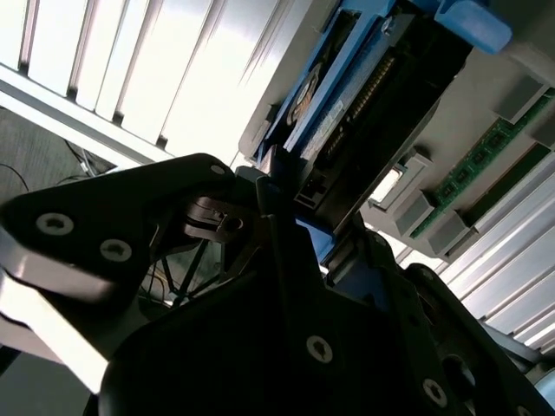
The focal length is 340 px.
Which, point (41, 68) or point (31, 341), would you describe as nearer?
point (31, 341)

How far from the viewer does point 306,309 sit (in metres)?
0.071

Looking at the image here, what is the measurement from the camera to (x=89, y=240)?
6.8 cm

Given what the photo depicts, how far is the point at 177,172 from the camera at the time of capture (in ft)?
0.328

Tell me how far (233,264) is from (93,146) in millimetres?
251

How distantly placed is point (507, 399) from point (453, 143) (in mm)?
211

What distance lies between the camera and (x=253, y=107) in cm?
26.8

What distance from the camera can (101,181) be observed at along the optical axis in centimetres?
8.3

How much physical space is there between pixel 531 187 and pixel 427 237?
0.090 metres

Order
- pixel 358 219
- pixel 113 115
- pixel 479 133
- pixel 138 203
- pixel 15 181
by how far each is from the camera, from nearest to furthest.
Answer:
pixel 138 203 < pixel 358 219 < pixel 479 133 < pixel 113 115 < pixel 15 181

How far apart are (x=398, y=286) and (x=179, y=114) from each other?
0.766 ft

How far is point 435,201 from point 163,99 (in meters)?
0.230

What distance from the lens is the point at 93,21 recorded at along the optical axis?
0.248 meters

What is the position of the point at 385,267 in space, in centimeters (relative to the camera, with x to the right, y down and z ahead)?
(3.5, 2.0, 10.9)

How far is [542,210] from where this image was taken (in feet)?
0.939

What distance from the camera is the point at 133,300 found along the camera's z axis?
0.230ft

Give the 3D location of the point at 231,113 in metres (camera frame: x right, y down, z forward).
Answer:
(-0.035, -0.073, 0.273)

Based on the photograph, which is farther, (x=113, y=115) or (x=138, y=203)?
(x=113, y=115)

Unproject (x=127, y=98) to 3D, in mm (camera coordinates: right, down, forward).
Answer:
(-120, -87, 274)

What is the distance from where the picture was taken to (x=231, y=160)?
29.3 centimetres

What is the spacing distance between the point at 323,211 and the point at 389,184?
0.153 m

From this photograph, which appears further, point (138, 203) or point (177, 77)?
point (177, 77)

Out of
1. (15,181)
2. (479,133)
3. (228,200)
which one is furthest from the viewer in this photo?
(15,181)
